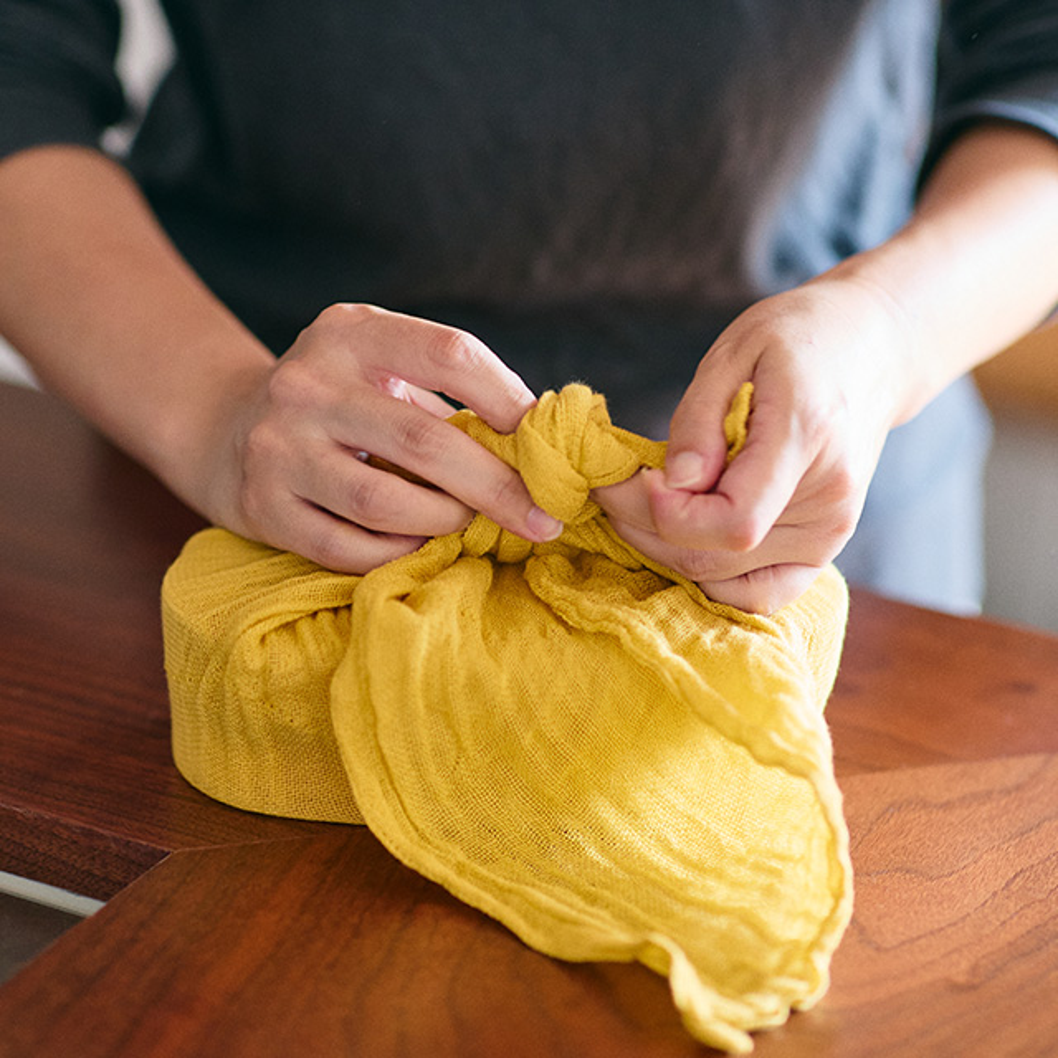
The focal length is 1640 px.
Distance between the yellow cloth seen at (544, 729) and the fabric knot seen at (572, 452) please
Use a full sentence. A straight line from the yellow cloth seen at (544, 729) to the fabric knot seen at (572, 452) would be 83 millimetres long.
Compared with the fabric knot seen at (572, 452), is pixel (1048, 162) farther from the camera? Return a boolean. true
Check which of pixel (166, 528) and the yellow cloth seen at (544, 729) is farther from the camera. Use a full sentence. Of pixel (166, 528) and the yellow cloth seen at (544, 729), the one sitting further away is pixel (166, 528).
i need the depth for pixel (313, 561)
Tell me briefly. Pixel (313, 561) has a depth from the camera of 520 millimetres.
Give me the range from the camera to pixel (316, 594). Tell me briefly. The photo places pixel (316, 594) at a depth of 497 millimetres.
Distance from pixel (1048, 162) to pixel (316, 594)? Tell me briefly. As the crow flies, pixel (316, 594) to pixel (1048, 162) is 375 millimetres.
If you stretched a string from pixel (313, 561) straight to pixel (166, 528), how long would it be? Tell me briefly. The distance separating pixel (313, 561) and pixel (166, 528) is roughly 168 millimetres.
